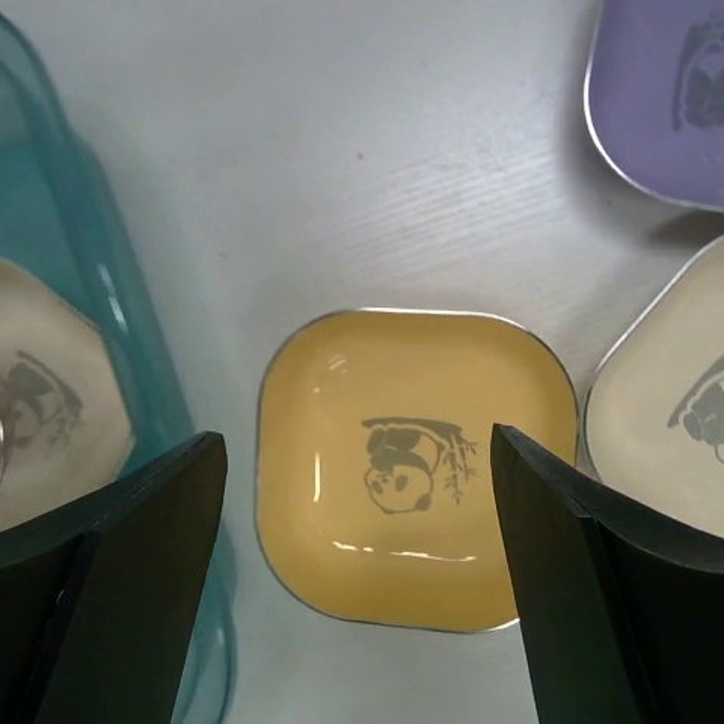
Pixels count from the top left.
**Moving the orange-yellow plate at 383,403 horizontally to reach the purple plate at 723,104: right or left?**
Right.

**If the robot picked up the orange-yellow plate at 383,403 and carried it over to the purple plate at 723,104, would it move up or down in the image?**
Up.

